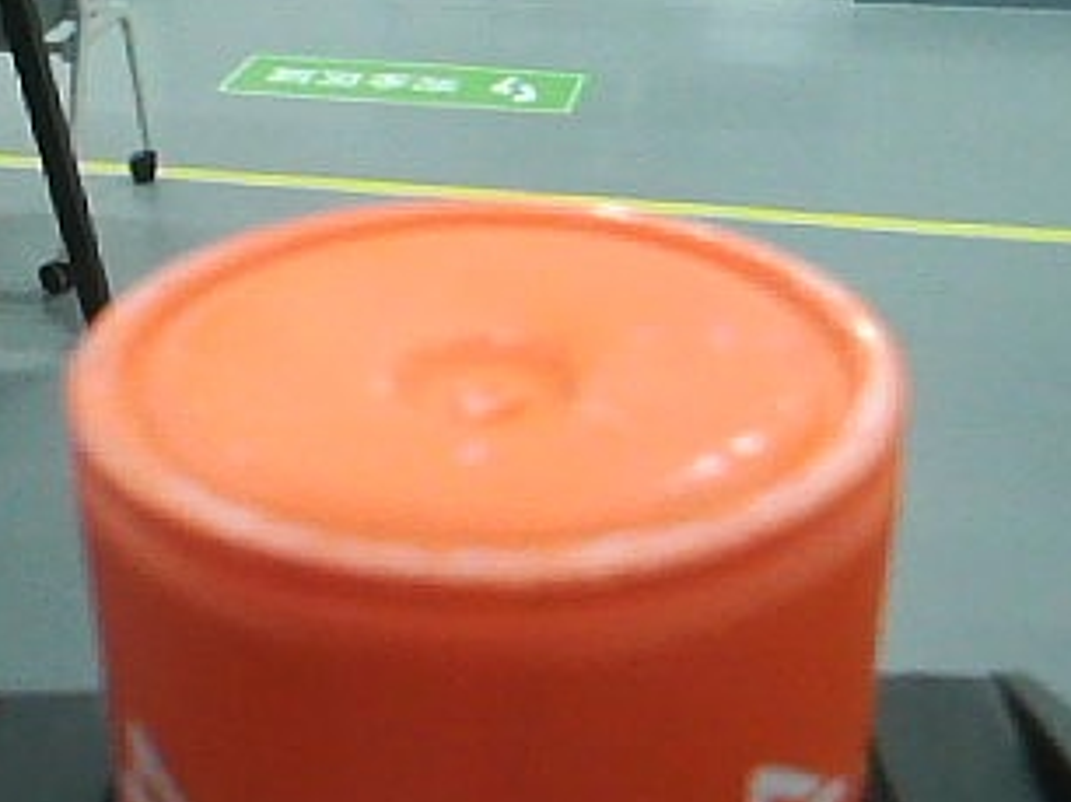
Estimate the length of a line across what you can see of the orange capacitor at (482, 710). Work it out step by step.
Actual size ≈ 3.7 cm
Opposite edges: (110, 710), (873, 710)
Size in pixels = 873 − 110 = 763 px
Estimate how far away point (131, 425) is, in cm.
8.1
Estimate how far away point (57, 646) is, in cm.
185.5
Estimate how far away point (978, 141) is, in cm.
326.8
